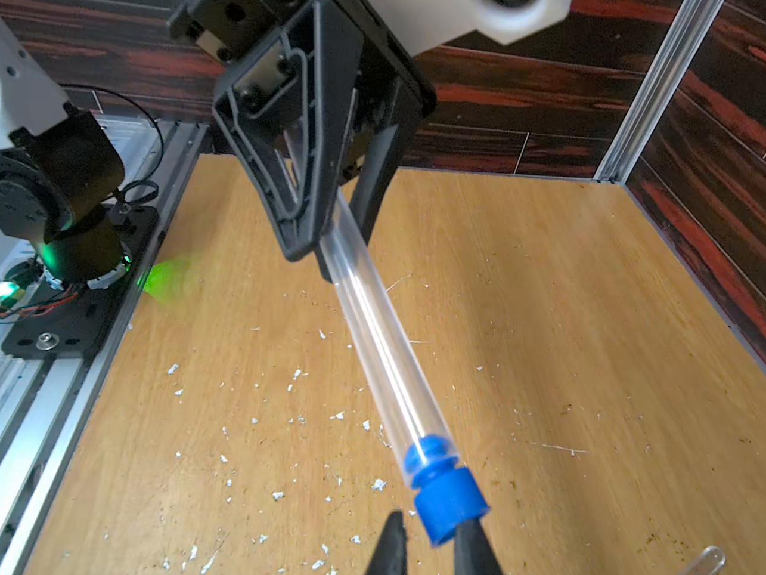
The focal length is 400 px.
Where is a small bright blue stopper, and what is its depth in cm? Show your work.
Pixel: (444, 499)
Opposite edges: (414, 501), (470, 472)
Apparent size = √((470 − 414)² + (501 − 472)²) = 63 px
Real size ≈ 1.7 cm
Distance = focal length × real size ÷ apparent size = 400 × 1.7 ÷ 63 = 10.8 cm
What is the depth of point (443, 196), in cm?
63.8
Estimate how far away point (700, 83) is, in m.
0.603
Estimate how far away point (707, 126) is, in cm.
59.0
